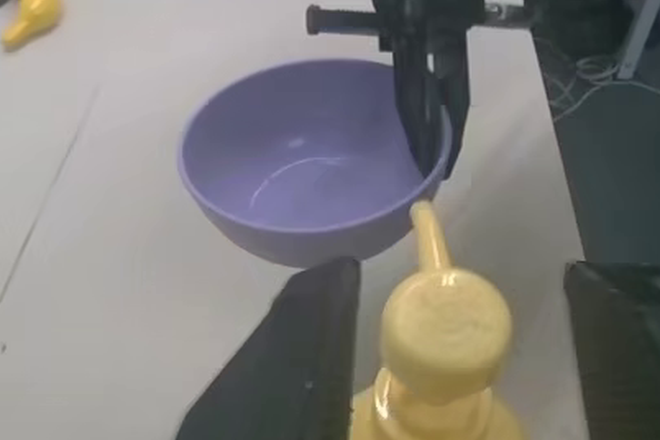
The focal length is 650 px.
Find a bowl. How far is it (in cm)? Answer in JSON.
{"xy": [296, 163], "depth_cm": 36.0}
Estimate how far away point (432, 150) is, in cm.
31.7
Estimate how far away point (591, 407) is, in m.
0.095
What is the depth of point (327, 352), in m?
0.071
